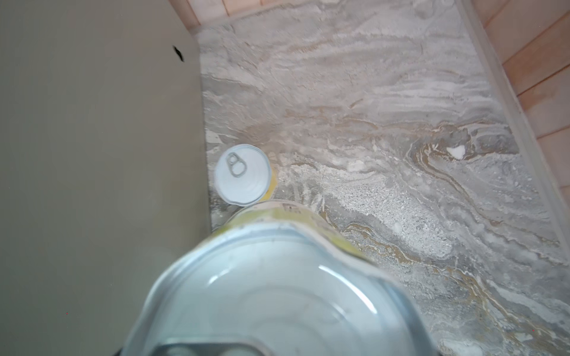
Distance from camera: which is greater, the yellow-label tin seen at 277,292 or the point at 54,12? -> point at 54,12
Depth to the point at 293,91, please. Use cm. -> 33.1
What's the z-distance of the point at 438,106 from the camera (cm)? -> 28.4
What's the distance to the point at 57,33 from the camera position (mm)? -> 141
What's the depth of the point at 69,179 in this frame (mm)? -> 131
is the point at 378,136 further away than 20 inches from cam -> no
